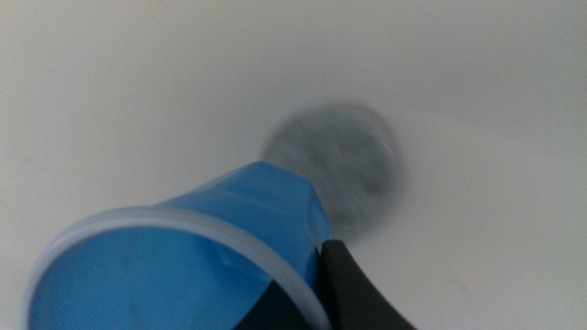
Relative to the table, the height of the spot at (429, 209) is 0 centimetres.
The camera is 27 centimetres above the table.
